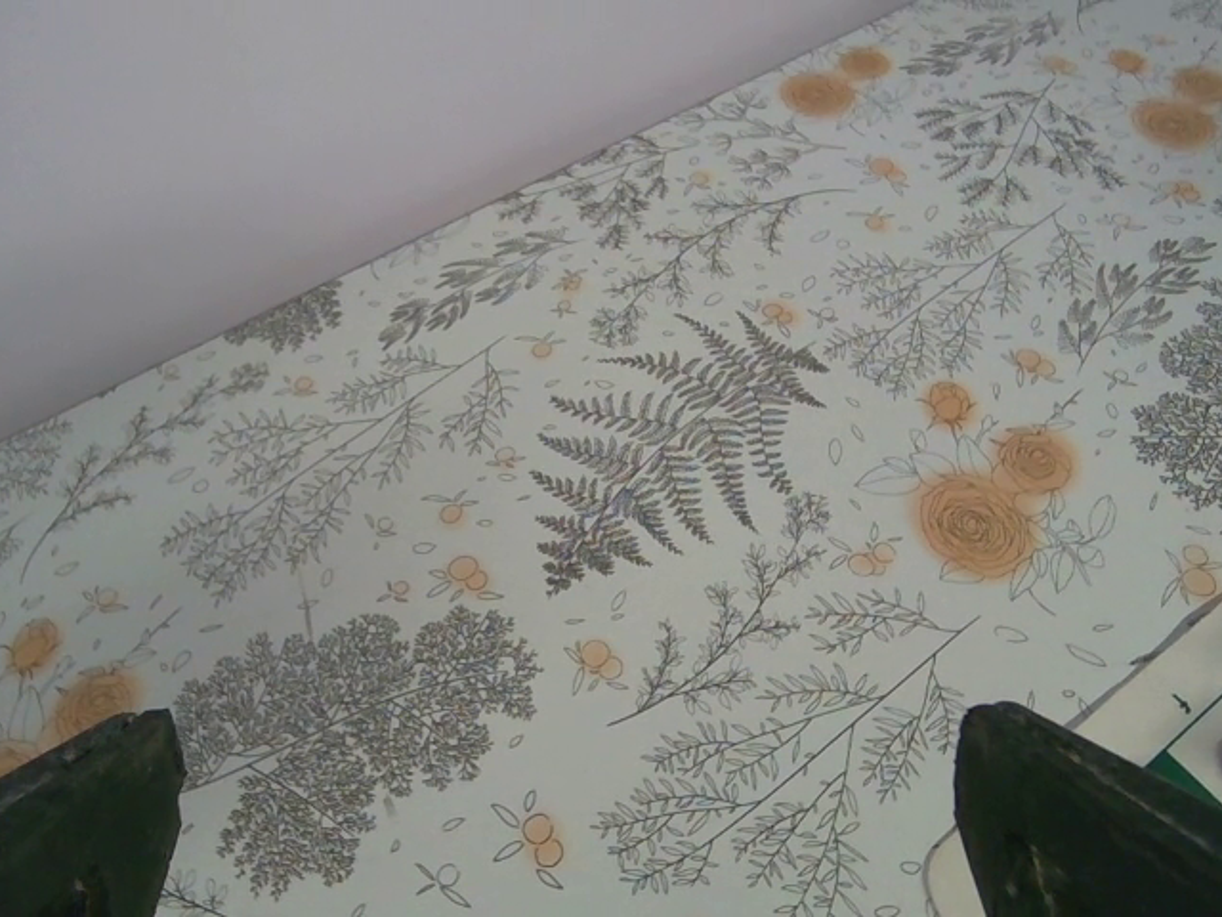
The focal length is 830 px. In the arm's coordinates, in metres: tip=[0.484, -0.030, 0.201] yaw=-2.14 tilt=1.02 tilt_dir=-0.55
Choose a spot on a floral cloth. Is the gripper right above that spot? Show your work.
Floral cloth: at (766, 457)
Where the gripper would land: (594, 907)
Gap right in the image ≈ 0.074 m
Gap up in the image ≈ 0.160 m
Image right, in the arm's axes = (cos(yaw), sin(yaw)) = (cos(-2.14), sin(-2.14)) = (-0.539, -0.842)
Image up, in the arm's axes = (-sin(yaw), cos(yaw)) = (0.842, -0.539)
Move = gap right · image right + gap up · image up = 0.074 · (-0.539, -0.842) + 0.160 · (0.842, -0.539) = (0.095, -0.149) m
New position = tip + move = (0.484, -0.030) + (0.095, -0.149) = (0.579, -0.179) m
Length of the move = √(0.095² + (-0.149)²) = 0.177 m
Lined up (within 0.02 m)? 0.177 ≥ 0.02, so no
